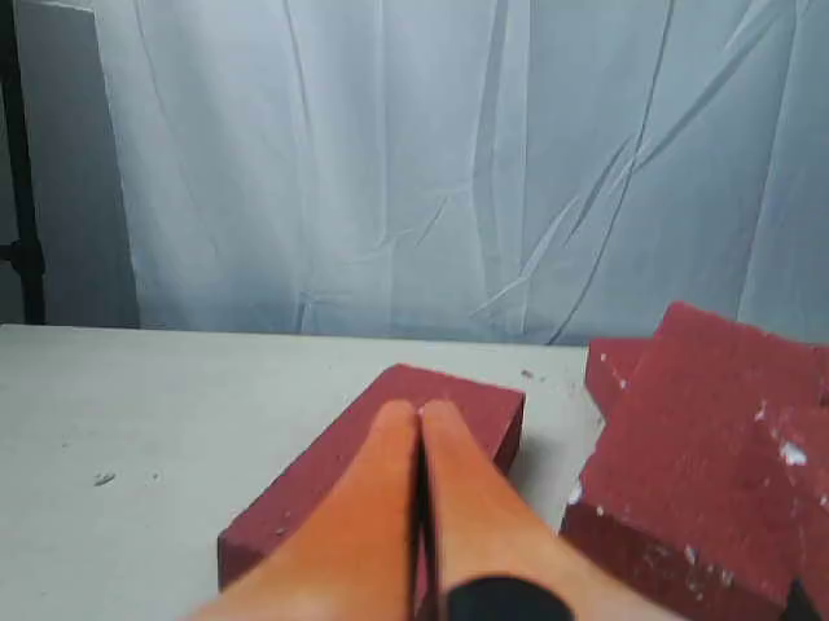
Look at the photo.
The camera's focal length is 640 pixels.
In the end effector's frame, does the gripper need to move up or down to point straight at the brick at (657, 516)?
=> down
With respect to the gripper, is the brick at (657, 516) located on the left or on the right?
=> right
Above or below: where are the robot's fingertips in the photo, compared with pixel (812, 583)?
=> above
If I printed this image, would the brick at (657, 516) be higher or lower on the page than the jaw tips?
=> lower
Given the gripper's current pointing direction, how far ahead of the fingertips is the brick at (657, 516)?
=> 20.0 cm
